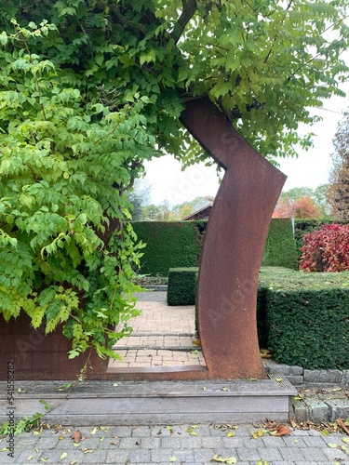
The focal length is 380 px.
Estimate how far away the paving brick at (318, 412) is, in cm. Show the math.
Edge pixels: (307, 410), (329, 410)
Real size ≈ 16.7 cm
Size in pixels = 329 − 307 = 22 px
Distance from the camera = focal length × real size ÷ size in pixels = 380 × 16.7 ÷ 22 = 288.5 cm
